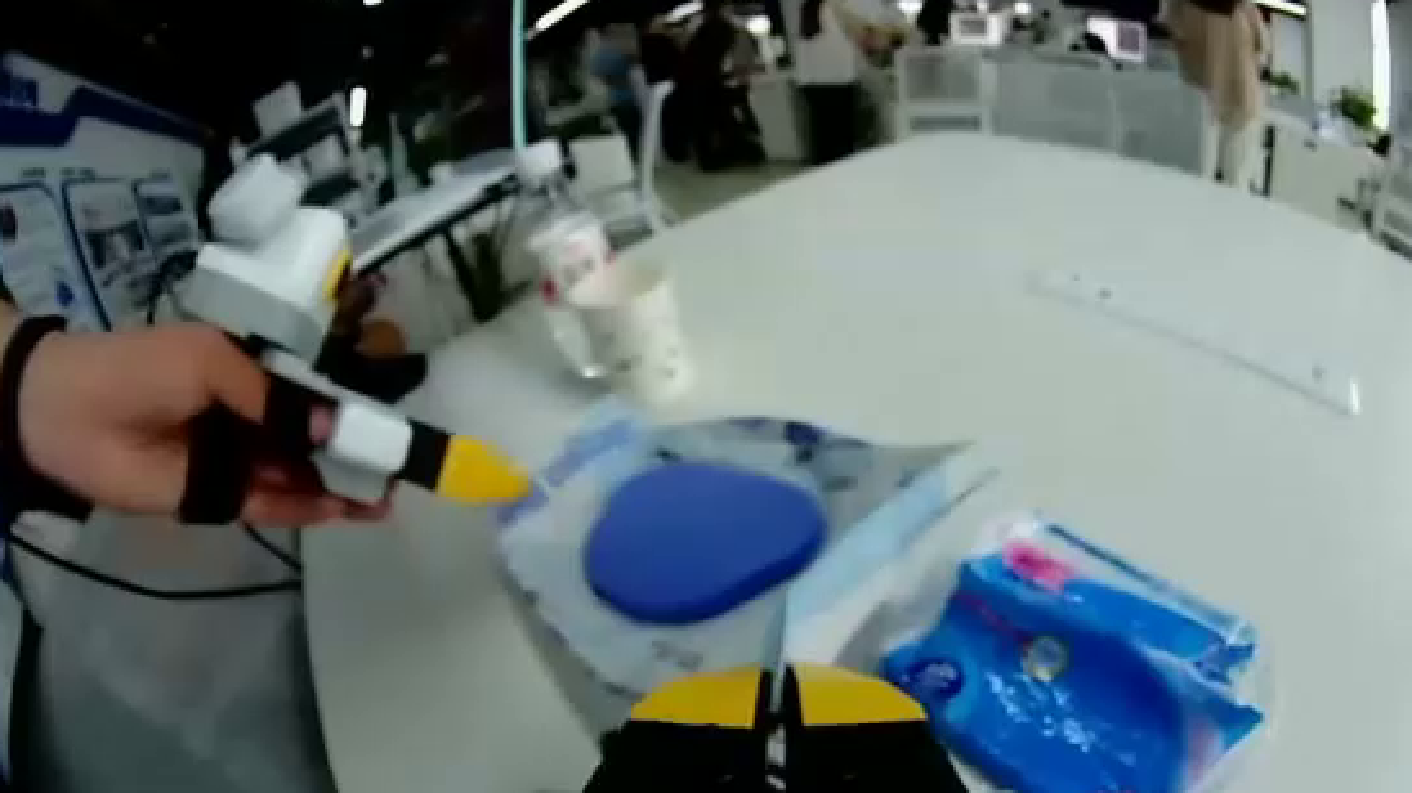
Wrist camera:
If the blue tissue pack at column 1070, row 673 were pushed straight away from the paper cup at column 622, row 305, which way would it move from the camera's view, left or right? Right
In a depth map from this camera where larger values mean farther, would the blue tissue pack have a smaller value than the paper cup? Yes
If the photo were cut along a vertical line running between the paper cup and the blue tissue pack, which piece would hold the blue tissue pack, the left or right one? Right
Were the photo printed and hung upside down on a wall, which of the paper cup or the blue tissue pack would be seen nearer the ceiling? The blue tissue pack
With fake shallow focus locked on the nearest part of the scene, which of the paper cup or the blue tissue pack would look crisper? The blue tissue pack
